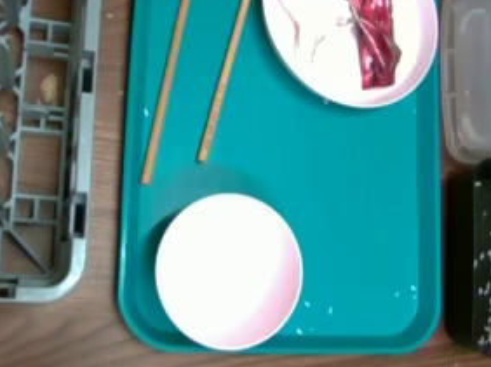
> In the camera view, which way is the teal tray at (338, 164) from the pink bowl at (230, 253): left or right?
Right
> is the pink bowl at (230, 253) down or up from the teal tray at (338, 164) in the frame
Down
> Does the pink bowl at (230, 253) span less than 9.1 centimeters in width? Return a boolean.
False
